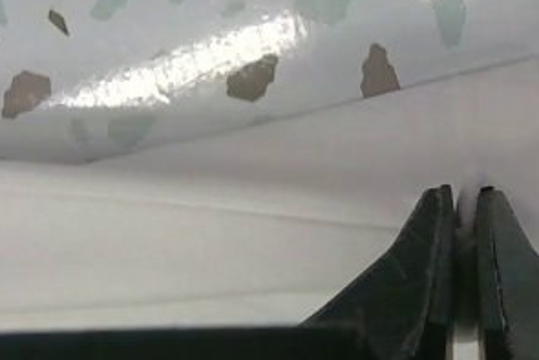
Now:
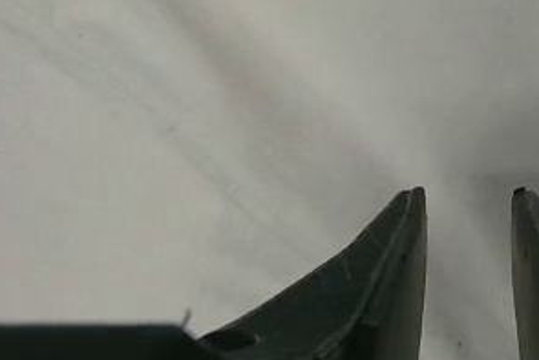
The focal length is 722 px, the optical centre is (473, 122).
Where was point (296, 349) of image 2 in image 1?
on the gripper
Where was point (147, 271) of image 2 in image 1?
out of view
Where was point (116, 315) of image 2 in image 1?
out of view
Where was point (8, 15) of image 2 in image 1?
out of view
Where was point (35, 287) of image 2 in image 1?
out of view
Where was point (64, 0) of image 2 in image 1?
out of view
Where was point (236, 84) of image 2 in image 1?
out of view
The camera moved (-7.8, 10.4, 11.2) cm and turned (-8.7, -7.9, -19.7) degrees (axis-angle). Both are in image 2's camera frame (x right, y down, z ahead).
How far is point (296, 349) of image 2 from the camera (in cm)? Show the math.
In image 1: it moves with the camera, so can't triangulate
Estimated depth ≈ 7.0 cm
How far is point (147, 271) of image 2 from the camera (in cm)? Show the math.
In image 1: out of view, so can't triangulate
Estimated depth ≈ 21.9 cm
